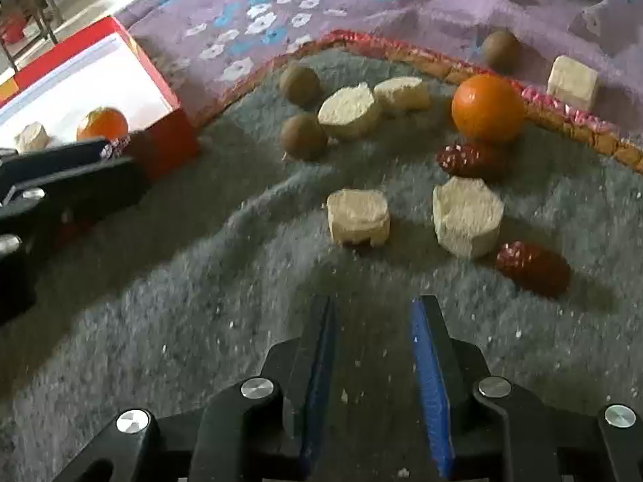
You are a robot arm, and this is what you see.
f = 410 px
(1) Does the orange at column 487, row 107 need to move down or up in the image so that it reaches the pale fruit chunk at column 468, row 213?
Solution: down
(2) In terms of width, is the pale fruit chunk larger than 50 millimeters?
Solution: no
(3) If the camera stays put, does the pale fruit chunk need to go right or left to end up horizontally centred?
Solution: left
